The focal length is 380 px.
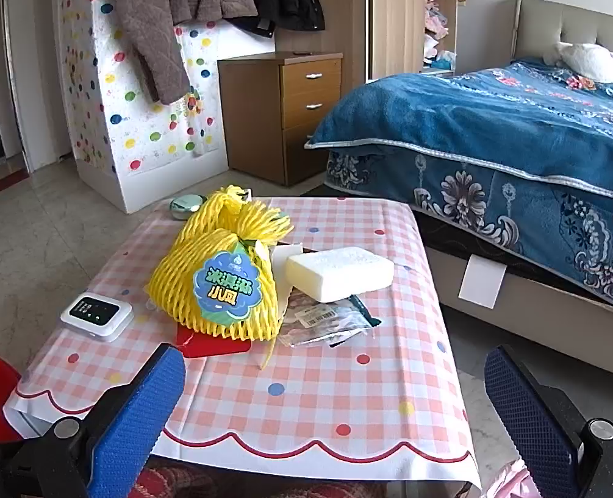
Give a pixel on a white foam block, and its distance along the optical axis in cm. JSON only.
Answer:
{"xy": [338, 271], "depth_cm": 36.6}

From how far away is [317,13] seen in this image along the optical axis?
61.11 inches

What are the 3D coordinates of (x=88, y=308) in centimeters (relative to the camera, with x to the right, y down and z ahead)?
(-26.5, 7.2, 39.7)

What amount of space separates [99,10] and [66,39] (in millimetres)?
517

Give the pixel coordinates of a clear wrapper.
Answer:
(330, 319)

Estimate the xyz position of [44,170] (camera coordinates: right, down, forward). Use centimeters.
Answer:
(-209.3, -60.9, 241.9)

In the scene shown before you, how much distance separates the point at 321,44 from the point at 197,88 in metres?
0.640

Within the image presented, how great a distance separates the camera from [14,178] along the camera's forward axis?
238.7 cm

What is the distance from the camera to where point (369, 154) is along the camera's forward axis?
2.353ft

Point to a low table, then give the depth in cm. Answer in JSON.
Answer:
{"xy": [330, 395], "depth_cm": 31.6}

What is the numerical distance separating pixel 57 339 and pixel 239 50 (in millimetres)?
1739

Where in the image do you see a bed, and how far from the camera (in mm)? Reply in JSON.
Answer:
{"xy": [603, 170], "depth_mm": 454}

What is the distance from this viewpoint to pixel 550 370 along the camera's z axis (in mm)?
759

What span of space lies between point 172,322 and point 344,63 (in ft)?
5.214

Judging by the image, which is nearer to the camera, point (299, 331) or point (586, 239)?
point (299, 331)

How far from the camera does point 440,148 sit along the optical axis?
1.954 ft

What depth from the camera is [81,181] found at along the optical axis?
2.064 m

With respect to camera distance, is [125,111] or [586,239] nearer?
[586,239]

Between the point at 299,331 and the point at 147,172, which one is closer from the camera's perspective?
the point at 299,331

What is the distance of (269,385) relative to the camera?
0.328 m

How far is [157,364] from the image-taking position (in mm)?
98
